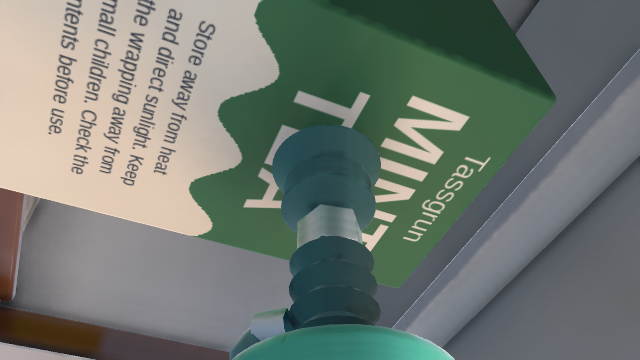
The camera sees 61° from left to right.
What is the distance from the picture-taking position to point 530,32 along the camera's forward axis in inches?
12.96

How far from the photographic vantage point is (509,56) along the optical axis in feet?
0.398

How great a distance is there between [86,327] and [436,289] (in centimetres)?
20.6

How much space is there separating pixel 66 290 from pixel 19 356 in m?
0.073

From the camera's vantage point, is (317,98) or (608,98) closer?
(317,98)

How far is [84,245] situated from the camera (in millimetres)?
383

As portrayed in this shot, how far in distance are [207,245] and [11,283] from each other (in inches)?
5.94

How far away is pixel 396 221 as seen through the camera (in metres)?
0.137

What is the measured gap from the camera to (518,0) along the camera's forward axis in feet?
1.123

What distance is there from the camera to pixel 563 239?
0.267 m

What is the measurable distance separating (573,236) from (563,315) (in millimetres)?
38

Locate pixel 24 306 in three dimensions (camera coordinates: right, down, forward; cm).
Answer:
(-18.2, 7.8, 33.5)

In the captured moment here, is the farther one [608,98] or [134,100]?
[608,98]

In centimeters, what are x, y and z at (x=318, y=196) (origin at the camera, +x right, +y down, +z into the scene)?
(0.0, 0.3, 11.0)

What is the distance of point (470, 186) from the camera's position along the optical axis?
0.130 meters

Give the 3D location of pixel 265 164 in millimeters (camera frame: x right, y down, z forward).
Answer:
(-12, -4, 123)

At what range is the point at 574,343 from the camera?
24.5 cm

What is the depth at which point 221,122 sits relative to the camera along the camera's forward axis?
0.115m

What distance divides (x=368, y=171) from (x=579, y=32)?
0.740ft

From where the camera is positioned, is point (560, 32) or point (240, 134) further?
point (560, 32)

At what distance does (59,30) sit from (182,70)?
0.075 ft

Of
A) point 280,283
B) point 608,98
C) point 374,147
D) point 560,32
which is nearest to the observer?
point 374,147

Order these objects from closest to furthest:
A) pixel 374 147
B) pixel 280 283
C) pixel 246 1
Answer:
pixel 246 1
pixel 374 147
pixel 280 283
